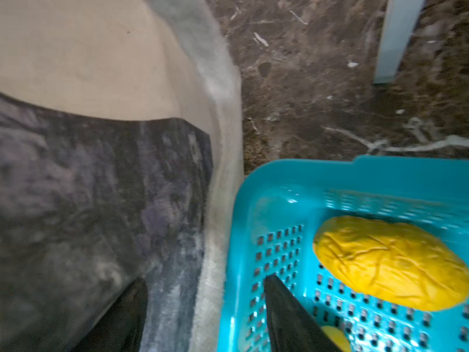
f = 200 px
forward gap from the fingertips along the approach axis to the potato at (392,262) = 1.0 inches
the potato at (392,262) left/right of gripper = right
